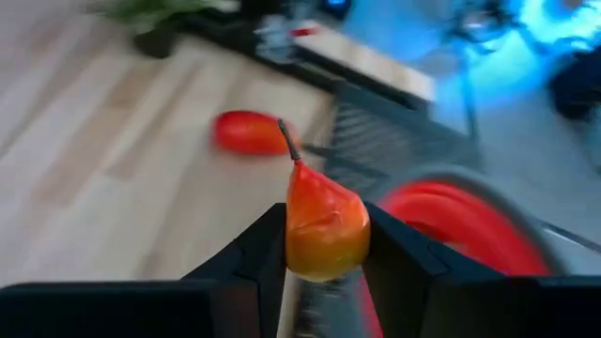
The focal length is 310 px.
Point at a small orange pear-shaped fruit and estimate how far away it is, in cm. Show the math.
Pixel: (326, 212)
Edge pixels: (286, 201), (359, 198)
Apparent size = √((359 - 286)² + (201 - 198)²) = 73 px
Real size ≈ 2.2 cm
Distance = focal length × real size / apparent size = 310 × 2.2 / 73 = 9.3 cm
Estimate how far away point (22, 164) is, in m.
0.328
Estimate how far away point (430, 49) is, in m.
2.416
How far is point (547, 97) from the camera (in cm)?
271.9
